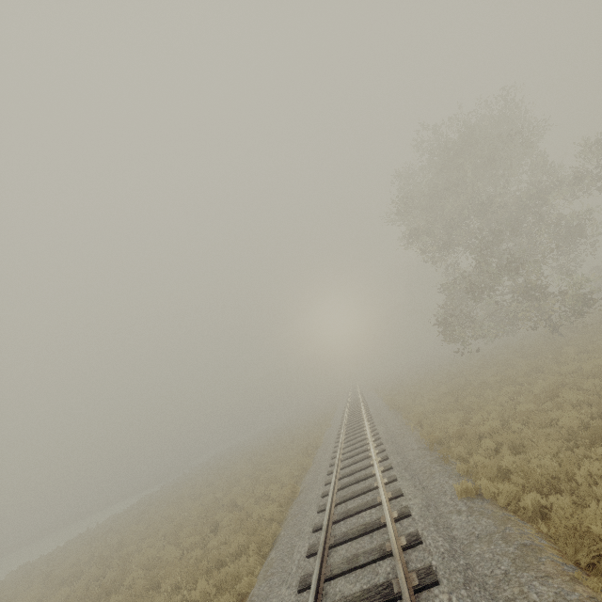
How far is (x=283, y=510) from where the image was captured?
442 inches

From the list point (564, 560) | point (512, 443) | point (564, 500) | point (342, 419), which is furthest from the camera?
point (342, 419)

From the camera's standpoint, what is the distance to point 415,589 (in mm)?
4434

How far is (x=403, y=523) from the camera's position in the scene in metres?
6.33

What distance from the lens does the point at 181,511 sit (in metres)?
18.5

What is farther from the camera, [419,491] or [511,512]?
[419,491]

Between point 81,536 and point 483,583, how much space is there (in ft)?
111

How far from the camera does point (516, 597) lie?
3.87 m

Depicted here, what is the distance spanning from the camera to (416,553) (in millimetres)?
5262

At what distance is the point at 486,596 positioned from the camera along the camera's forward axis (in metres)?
4.03

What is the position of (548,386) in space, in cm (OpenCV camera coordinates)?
(965, 331, 1172)

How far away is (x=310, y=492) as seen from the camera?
11.3m

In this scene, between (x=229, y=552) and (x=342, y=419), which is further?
(x=342, y=419)

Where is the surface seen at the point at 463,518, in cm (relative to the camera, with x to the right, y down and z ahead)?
(318, 426, 589)

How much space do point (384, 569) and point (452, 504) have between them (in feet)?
7.45

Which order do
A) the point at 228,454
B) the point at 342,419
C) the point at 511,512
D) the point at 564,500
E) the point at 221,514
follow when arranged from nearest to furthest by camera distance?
the point at 564,500 < the point at 511,512 < the point at 221,514 < the point at 342,419 < the point at 228,454

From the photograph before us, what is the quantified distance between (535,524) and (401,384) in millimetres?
27496

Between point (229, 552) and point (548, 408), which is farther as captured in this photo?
point (548, 408)

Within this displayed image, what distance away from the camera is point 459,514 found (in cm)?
609

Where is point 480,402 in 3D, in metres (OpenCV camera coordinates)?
(7.75, 4.38, 13.02)

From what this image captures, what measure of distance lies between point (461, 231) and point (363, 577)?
19507 millimetres
